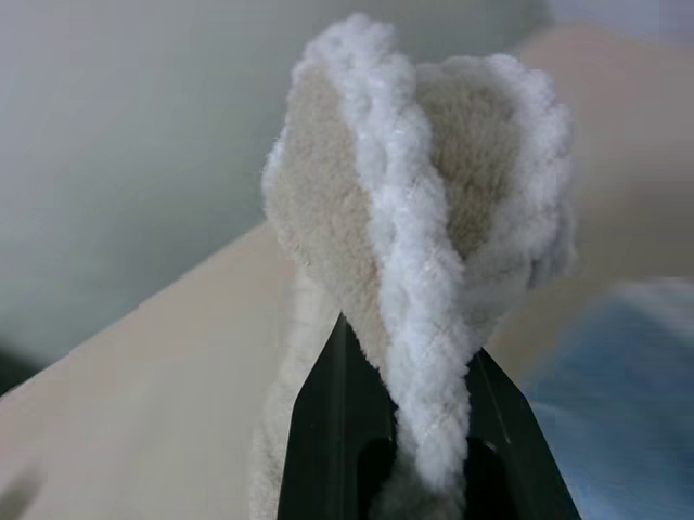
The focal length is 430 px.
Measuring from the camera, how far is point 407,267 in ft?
0.197

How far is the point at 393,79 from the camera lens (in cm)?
6.6

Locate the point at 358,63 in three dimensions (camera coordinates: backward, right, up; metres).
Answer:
(-0.071, 0.003, 0.033)

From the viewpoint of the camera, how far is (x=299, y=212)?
7.9cm

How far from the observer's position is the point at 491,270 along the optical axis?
0.070 metres

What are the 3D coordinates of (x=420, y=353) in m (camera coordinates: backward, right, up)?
(-0.059, 0.011, -0.013)

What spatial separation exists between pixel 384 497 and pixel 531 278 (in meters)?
0.043

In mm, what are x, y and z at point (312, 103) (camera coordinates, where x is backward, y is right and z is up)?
(-78, -5, 28)

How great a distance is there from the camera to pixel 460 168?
69 millimetres

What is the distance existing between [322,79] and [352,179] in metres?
0.021

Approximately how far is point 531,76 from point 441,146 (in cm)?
2.6

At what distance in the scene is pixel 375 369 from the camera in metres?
0.065

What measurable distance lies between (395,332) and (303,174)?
3.4cm

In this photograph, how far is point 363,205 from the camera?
67 millimetres

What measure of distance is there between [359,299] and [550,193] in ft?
0.120

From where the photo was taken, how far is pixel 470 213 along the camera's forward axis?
6.9 cm

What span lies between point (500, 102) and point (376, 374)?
0.051m

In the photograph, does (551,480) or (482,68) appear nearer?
(551,480)

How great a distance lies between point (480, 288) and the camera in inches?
2.72
